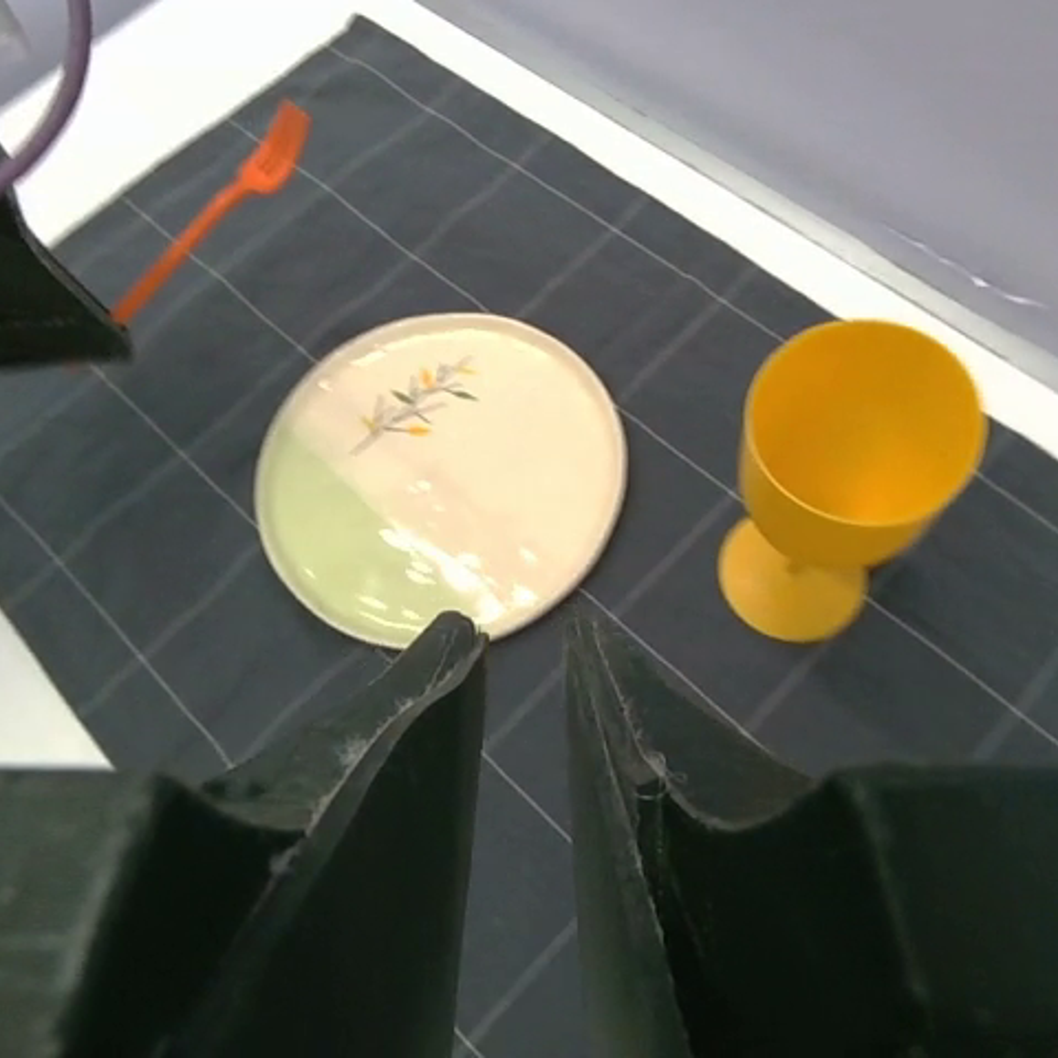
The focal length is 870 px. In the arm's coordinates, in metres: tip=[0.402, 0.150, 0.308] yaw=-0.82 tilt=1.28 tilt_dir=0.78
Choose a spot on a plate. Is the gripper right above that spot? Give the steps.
Plate: at (441, 463)
Spot straight below the gripper: (589, 804)
Offset right in the image ≈ -0.081 m
Offset up in the image ≈ 0.187 m
Image right, in the arm's axes = (cos(yaw), sin(yaw)) = (cos(-0.82), sin(-0.82)) = (0.682, -0.731)
Image up, in the arm's axes = (-sin(yaw), cos(yaw)) = (0.731, 0.682)
Move = offset right · image right + offset up · image up = -0.081 · (0.682, -0.731) + 0.187 · (0.731, 0.682) = (0.081, 0.187) m
Goal = tip + move = (0.402, 0.150) + (0.081, 0.187) = (0.483, 0.337) m
Distance to move = √(0.081² + 0.187²) = 0.204 m
Lined up (within 0.02 m)? 0.204 ≥ 0.02, so no
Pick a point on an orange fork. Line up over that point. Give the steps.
Orange fork: at (265, 170)
Spot straight below the gripper: (589, 804)
Offset right in the image ≈ -0.161 m
Offset up in the image ≈ 0.307 m
Image right, in the arm's axes = (cos(yaw), sin(yaw)) = (cos(-0.82), sin(-0.82)) = (0.682, -0.731)
Image up, in the arm's axes = (-sin(yaw), cos(yaw)) = (0.731, 0.682)
Move = offset right · image right + offset up · image up = -0.161 · (0.682, -0.731) + 0.307 · (0.731, 0.682) = (0.115, 0.327) m
Goal = tip + move = (0.402, 0.150) + (0.115, 0.327) = (0.517, 0.477) m
Distance to move = √(0.115² + 0.327²) = 0.347 m
Lined up before moving (within 0.02 m)? 0.347 ≥ 0.02, so no
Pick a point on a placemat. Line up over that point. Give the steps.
Placemat: at (1050, 629)
Spot straight below the gripper: (589, 804)
Offset right in the image ≈ 0.232 m
Offset up in the image ≈ 0.082 m
Image right, in the arm's axes = (cos(yaw), sin(yaw)) = (cos(-0.82), sin(-0.82)) = (0.682, -0.731)
Image up, in the arm's axes = (-sin(yaw), cos(yaw)) = (0.731, 0.682)
Move = offset right · image right + offset up · image up = 0.232 · (0.682, -0.731) + 0.082 · (0.731, 0.682) = (0.218, -0.114) m
Goal = tip + move = (0.402, 0.150) + (0.218, -0.114) = (0.620, 0.036) m
Distance to move = √(0.218² + (-0.114)²) = 0.246 m
Lined up before moving (within 0.02 m)? 0.246 ≥ 0.02, so no
